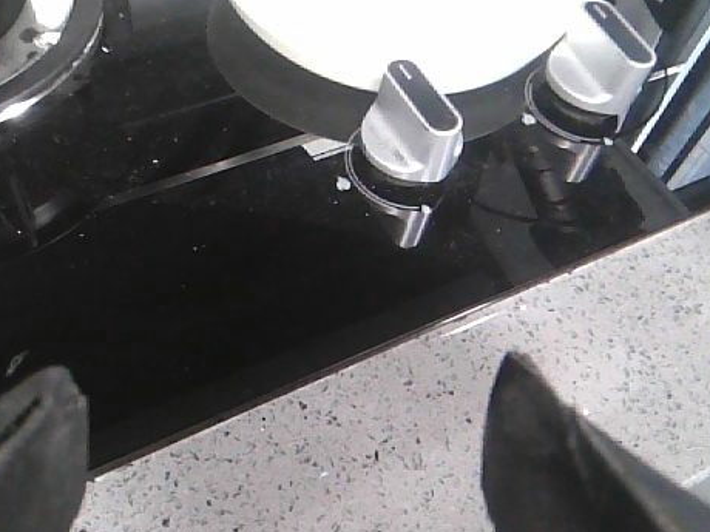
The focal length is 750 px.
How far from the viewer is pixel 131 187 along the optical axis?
294 millimetres

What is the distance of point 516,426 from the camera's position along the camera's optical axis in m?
0.108

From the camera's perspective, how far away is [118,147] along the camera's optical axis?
30.5 cm

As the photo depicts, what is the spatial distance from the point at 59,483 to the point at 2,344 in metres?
0.169

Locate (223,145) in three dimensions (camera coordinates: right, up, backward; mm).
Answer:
(-55, 50, -312)

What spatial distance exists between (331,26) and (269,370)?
0.553ft

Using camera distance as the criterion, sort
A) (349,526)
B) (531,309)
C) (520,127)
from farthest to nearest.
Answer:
(520,127), (531,309), (349,526)

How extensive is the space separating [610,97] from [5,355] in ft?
0.848

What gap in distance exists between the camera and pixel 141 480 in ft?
0.764

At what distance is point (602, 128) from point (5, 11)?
0.865 ft

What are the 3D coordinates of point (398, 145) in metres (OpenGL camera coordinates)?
(0.017, 0.046, -0.292)

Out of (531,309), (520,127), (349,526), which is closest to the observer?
(349,526)

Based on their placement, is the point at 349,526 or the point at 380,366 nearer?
the point at 349,526

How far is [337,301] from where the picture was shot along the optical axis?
0.909ft

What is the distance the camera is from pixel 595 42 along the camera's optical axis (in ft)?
1.068

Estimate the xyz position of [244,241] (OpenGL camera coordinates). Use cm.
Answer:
(-4.2, 0.9, -28.6)

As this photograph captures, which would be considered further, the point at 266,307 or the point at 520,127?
the point at 520,127

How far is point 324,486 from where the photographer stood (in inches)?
9.47

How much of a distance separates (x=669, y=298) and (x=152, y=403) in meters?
0.196

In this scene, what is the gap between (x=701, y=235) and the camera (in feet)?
1.042

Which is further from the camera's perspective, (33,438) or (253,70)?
(253,70)

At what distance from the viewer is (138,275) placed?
27.2 cm

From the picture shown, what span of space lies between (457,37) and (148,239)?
0.561 ft
